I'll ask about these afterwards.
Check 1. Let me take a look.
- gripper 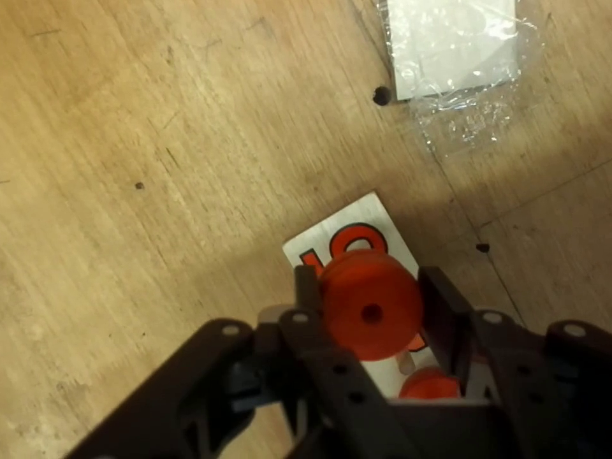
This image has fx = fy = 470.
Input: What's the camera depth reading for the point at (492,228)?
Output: 0.235 meters
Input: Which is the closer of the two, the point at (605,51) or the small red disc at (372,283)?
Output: The small red disc at (372,283)
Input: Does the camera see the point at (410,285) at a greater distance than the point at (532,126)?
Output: No
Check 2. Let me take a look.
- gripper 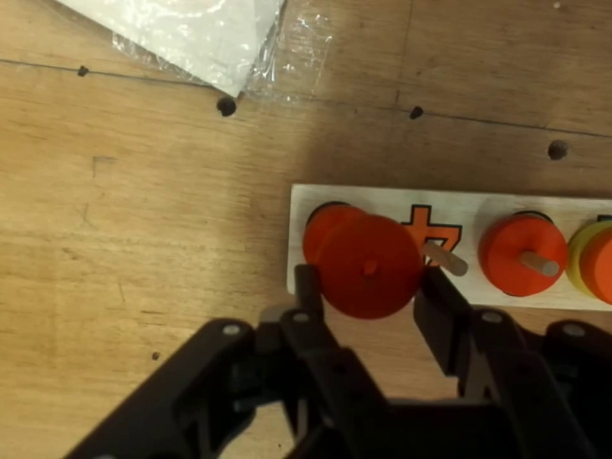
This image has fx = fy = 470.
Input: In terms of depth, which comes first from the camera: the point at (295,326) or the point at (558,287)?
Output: The point at (295,326)
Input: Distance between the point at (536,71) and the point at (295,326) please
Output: 0.178 meters
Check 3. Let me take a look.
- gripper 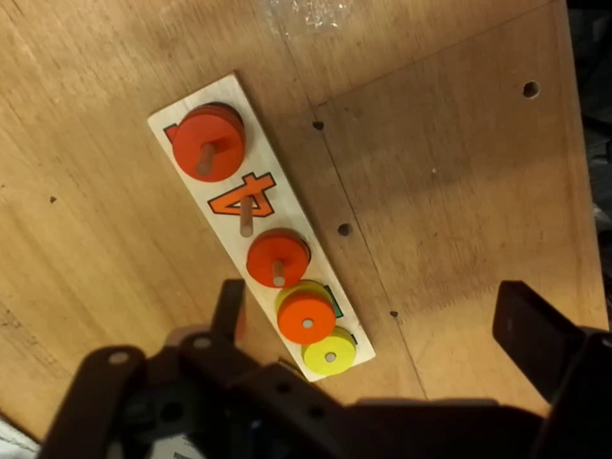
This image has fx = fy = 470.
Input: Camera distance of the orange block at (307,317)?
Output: 0.288 meters
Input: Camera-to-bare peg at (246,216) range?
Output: 0.263 meters
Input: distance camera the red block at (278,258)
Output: 0.278 meters
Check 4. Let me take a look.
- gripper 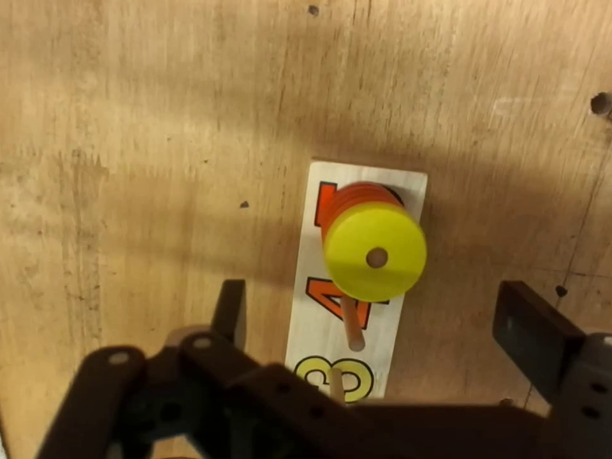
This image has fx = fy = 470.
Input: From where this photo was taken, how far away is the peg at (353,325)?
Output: 0.232 meters
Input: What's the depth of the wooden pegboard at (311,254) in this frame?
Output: 0.235 meters
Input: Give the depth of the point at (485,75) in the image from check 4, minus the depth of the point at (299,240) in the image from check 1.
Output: -0.033 meters
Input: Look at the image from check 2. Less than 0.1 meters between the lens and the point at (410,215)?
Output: No
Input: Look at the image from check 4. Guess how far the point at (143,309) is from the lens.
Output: 0.245 meters
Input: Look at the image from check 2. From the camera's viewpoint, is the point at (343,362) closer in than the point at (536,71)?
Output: Yes
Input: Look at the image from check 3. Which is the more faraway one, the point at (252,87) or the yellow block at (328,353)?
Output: The yellow block at (328,353)
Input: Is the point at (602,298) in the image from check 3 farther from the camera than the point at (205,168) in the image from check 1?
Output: Yes
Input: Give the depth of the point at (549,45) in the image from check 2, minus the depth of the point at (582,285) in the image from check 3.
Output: -0.117 meters
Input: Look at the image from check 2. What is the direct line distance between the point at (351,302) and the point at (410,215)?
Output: 0.084 meters
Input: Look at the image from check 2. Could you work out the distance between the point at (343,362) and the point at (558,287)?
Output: 0.181 meters
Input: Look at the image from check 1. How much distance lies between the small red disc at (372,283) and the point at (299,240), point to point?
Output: 0.085 meters
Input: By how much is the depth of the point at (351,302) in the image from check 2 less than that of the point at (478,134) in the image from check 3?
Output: 0.118 meters
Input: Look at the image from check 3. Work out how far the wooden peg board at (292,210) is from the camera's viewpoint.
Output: 0.279 meters
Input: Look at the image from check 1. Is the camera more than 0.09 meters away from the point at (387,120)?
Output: Yes
